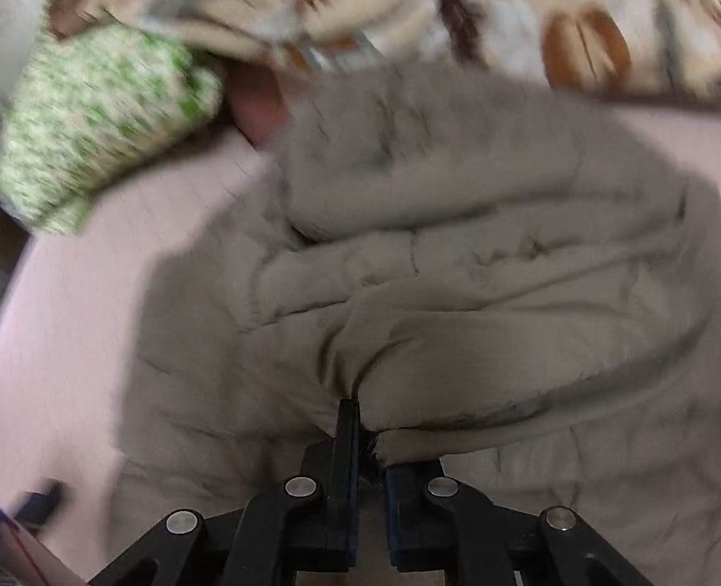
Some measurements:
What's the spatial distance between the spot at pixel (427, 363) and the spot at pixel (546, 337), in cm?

4.7

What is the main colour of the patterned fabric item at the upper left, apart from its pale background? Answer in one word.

Green

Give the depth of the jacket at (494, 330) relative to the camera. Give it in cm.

13.6

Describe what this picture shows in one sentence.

A black two-jawed gripper pinches a crumpled grey-brown cloth item lying on a pale pink surface, with patterned fabrics along the top and upper left.

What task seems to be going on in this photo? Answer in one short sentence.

The gripper seems to be grasping a piece of fabric, perhaps to fold or move it.

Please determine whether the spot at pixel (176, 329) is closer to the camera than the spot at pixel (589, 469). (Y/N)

N.

